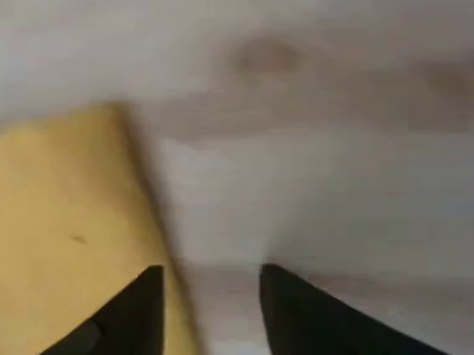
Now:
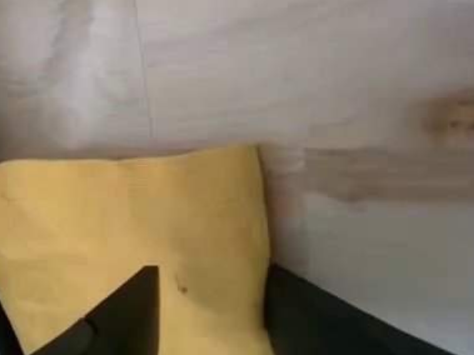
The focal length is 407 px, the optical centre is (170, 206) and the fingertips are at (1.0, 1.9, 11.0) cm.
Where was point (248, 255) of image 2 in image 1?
[136, 209]
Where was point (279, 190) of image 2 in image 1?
[139, 142]
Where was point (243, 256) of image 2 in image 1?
[132, 211]
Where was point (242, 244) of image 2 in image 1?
[129, 201]
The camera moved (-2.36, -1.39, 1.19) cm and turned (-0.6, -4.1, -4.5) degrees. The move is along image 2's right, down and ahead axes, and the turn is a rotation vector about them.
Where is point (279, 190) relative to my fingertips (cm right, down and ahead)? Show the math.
In image 1: (139, 142)
Lens distortion: small
Without the rotation = (139, 142) rotated by (0.6, 4.1, 4.5) degrees = (173, 137)
Shift in x = 173 - 279 = -106 px
Pixels from centre = 173 - 170 = 3 px
Depth = (focal length * move right - pixels from centre * move ahead) / shift = (407 * (-2.36) - 3 * 1.19) / (-106) = (-960.52 - 3.57) / (-106) = -964.09 / (-106) = 9.1 cm
Right of the camera = (x - centre x) * depth / focal length = (279 - 170) * 9.1 / 407 = 2.4 cm
Down from the camera = (y - centre y) * depth / focal length = (190 - 206) * 9.1 / 407 = -0.4 cm
Offset = (right, down, depth) - fingertips = (2.4, -0.4, 9.1) - (1.0, 1.9, 11.0) = (1.4, -2.3, -1.9) cm
Between the fingers? no
